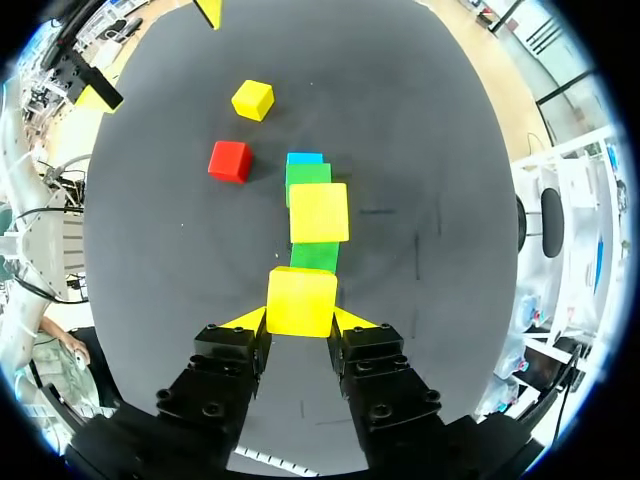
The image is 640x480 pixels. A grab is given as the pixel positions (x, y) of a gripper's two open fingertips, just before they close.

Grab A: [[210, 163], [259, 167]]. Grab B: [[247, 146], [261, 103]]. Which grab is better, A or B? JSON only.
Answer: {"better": "A", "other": "finger_hits_object"}

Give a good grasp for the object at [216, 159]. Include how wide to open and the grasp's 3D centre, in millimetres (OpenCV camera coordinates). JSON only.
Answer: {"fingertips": [[201, 161], [270, 172]], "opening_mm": 75, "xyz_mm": [-70, -64, 187]}

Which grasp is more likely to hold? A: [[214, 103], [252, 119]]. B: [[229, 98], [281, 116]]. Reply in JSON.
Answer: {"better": "B", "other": "finger_hits_object"}

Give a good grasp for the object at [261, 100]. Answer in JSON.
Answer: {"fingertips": [[227, 97], [285, 116]]}

